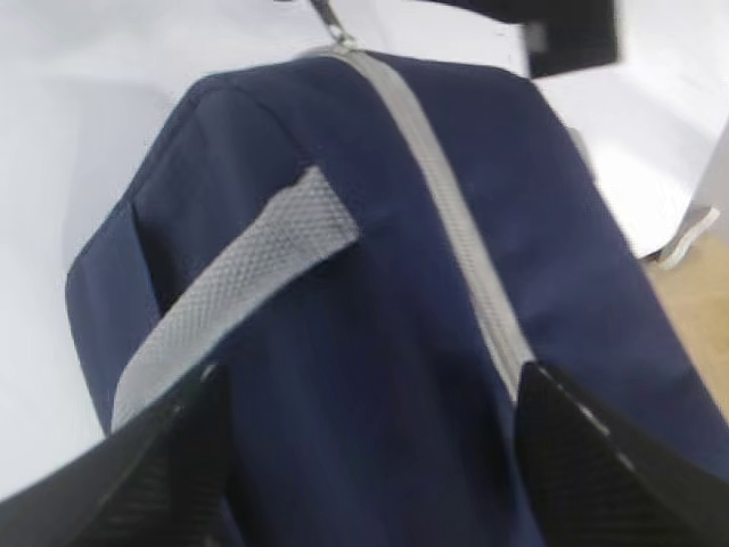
To line the gripper up with the blue fabric @ (x=375, y=342) in its own frame, it must move 17 mm up.
